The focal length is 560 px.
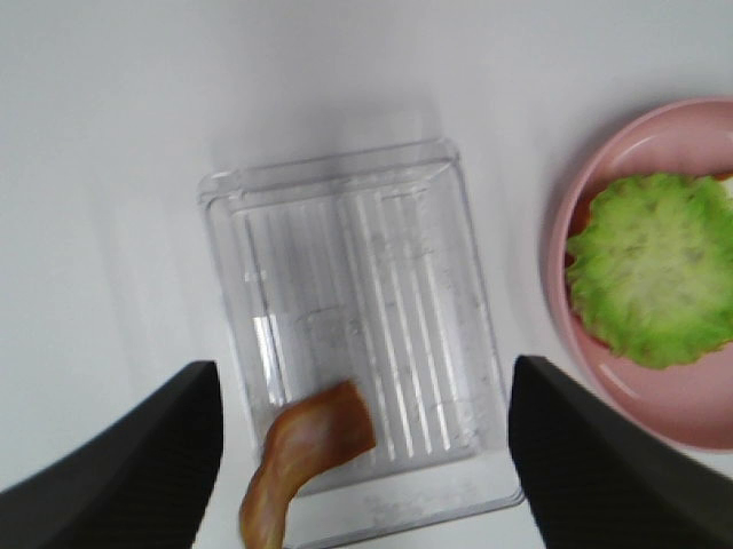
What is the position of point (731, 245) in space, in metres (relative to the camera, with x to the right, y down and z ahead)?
(0.212, -0.002, 0.331)

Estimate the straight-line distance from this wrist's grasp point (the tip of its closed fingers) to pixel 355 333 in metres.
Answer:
0.213

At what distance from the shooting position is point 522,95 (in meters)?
0.346

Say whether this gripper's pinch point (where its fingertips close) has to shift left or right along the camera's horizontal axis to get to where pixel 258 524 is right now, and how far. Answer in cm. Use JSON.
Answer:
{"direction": "left", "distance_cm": 4.7}

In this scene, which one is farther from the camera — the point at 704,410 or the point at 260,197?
the point at 704,410

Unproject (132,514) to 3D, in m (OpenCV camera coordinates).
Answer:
(-0.031, 0.036, 0.077)

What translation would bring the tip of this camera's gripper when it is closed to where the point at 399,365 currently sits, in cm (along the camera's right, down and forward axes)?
(2.1, 3.7, 21.6)

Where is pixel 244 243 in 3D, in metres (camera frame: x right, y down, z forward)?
(-0.069, -0.004, 0.324)

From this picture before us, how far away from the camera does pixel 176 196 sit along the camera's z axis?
0.318 metres

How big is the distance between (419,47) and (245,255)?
16.0 centimetres

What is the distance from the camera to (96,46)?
312 millimetres

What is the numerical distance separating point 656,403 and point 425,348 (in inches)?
5.77

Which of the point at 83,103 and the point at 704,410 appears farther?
the point at 704,410

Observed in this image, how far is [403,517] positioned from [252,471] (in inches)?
3.58

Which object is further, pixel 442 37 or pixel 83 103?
pixel 442 37

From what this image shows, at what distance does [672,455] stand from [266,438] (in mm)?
249

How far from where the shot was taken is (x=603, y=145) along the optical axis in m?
0.321

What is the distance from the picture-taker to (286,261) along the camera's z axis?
327 mm

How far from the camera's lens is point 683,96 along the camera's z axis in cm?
36.0

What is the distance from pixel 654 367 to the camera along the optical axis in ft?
1.078

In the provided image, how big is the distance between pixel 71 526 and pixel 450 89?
12.43 inches

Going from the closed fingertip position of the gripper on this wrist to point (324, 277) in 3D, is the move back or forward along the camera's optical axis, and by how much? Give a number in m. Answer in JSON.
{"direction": "forward", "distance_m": 0.209}

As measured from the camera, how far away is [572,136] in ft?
1.149

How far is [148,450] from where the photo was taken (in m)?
0.083

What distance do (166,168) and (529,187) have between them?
214 millimetres
